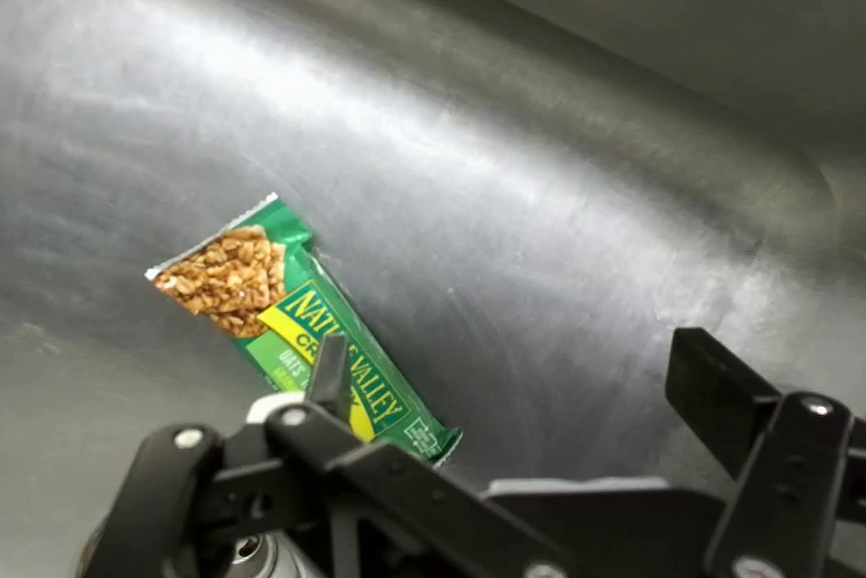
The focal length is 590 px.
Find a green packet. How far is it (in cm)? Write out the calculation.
Position in the image: (248, 278)
Edges: (211, 236), (436, 461)
Span in the image = sqrt((436 - 211)**2 + (461 - 236)**2) = 318 px
Actual span ~ 12.5 cm
Depth = focal length * actual span / span in the image = 590 * 12.5 / 318 = 23.2 cm
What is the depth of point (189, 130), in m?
0.226
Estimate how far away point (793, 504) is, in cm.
8.1
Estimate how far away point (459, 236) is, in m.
0.241
